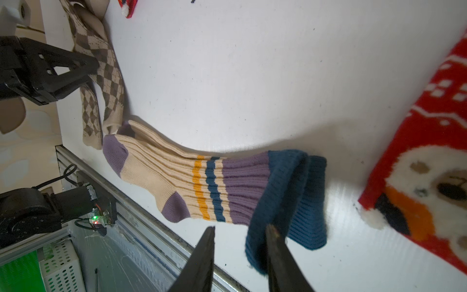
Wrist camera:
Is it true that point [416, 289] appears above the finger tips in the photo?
No.
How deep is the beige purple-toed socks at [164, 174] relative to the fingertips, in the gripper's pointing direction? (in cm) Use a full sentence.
Looking down the gripper's axis, the fingertips are behind the beige purple-toed socks at [164, 174] by 12.0 cm.
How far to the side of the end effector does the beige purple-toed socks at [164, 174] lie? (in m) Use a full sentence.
The horizontal offset in the image from the tool tip to the beige purple-toed socks at [164, 174] is 0.097 m left.
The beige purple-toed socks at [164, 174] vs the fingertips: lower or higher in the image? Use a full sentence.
The beige purple-toed socks at [164, 174] is higher in the image.
